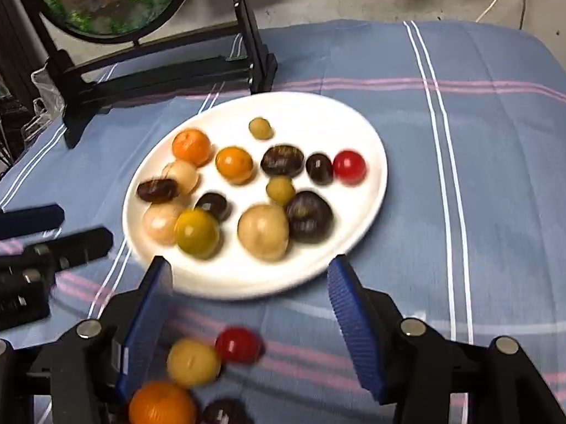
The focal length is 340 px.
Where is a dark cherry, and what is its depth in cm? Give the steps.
Location: (318, 166)
Opposite edges: (317, 152), (320, 185)
Size in the image = sqrt((320 - 317)^2 + (185 - 152)^2) = 33 px
Real size: about 3.0 cm
Depth = focal length * real size / size in the image = 340 * 3.0 / 33 = 30.9 cm
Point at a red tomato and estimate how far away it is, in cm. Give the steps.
Location: (349, 166)
Opposite edges: (336, 154), (362, 180)
Size in the image = sqrt((362 - 336)^2 + (180 - 154)^2) = 37 px
Real size: about 3.2 cm
Depth = focal length * real size / size in the image = 340 * 3.2 / 37 = 29.4 cm
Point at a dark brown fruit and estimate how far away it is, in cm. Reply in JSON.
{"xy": [227, 417], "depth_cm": 17.7}
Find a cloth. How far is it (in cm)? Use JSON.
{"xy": [529, 240], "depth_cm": 19.8}
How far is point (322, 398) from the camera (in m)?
0.18
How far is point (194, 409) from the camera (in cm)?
18.7
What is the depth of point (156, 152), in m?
0.38
